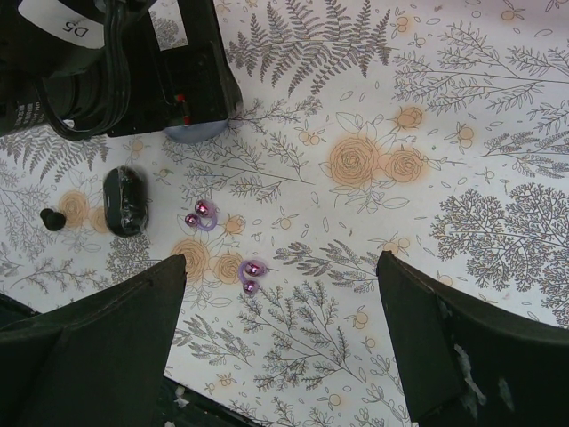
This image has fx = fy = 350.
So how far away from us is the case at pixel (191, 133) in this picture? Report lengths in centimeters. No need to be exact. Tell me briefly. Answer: Maybe 30cm.
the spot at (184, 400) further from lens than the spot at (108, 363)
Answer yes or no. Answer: yes
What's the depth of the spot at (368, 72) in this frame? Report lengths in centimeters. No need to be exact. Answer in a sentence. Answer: The depth is 29cm.
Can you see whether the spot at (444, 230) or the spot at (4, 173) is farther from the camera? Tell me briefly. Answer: Farther: the spot at (4, 173)
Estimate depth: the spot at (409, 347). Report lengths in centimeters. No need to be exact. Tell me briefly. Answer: About 11cm from the camera.
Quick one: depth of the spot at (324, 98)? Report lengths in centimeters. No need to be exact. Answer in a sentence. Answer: I'd say 30cm.
